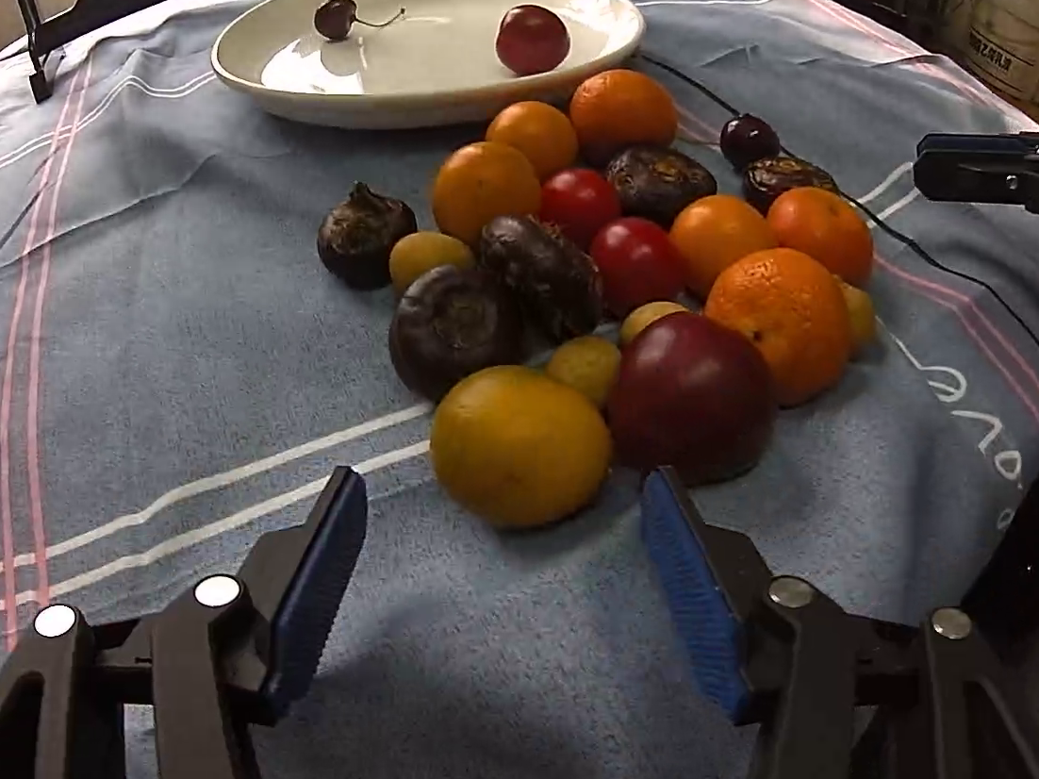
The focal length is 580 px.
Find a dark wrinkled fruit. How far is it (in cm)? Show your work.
Position in the image: (359, 233)
Edges: (342, 280), (384, 196)
Apparent size = sqrt((384 - 342)^2 + (280 - 196)^2) = 94 px
True size ≈ 3.3 cm
Depth = focal length * true size / apparent size = 580 * 3.3 / 94 = 20.4 cm
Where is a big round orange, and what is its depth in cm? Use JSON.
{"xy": [773, 297], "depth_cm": 14.2}
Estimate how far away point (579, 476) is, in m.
0.120
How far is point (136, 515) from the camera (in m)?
0.136
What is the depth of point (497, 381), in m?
0.129
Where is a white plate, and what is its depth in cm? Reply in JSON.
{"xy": [422, 71], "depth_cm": 30.6}
